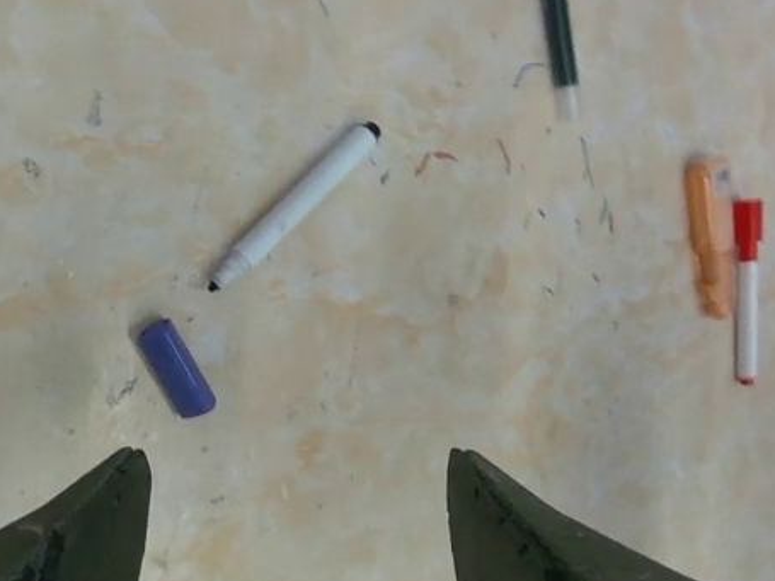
Query: Suppose the uncapped white pen at (297, 203) and the dark pen at (556, 31) switched positions. On which side of the dark pen at (556, 31) would the uncapped white pen at (297, 203) then be, left or right?
Result: Right.
Query: Which way should the camera turn, left or right, for the blue-purple cap at (174, 367) to still be visible after whatever is at the centre of the current view has left the frame?
Result: Left.
Query: Turn the picture a quarter turn clockwise: would the uncapped white pen at (297, 203) be below or above the red-capped pen at (745, 283)?
Result: Above.
Query: From the camera's view, which way, left or right, would the gripper need to slide to meet the dark pen at (556, 31)?
Result: Right.
Query: Using a heat-style depth colormap where near is light and far is dark, would the uncapped white pen at (297, 203) or the red-capped pen at (745, 283) be the darker patch? Answer the red-capped pen at (745, 283) or the uncapped white pen at (297, 203).
Result: The red-capped pen.
